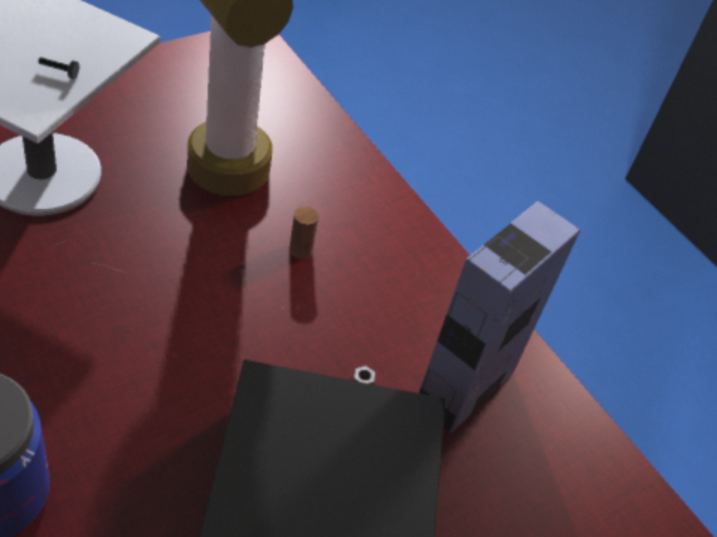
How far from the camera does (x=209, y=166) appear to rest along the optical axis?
2.925 ft

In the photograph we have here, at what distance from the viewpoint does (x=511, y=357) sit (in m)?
0.782

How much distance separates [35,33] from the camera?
0.803m

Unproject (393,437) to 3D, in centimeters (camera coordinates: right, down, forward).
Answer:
(2.5, 12.1, 69.3)

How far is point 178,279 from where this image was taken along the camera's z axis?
33.10 inches

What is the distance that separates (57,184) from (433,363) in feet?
1.275

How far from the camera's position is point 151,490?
70.7cm

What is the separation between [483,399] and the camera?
79.6 cm

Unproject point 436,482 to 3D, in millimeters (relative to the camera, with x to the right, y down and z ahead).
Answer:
(54, 148, 675)

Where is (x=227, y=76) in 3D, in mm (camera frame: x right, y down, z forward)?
(-112, -164, 830)

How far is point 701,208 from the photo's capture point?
2026mm

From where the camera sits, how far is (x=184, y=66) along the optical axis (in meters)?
1.034

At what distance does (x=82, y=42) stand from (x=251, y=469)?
0.388m

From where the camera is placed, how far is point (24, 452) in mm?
623
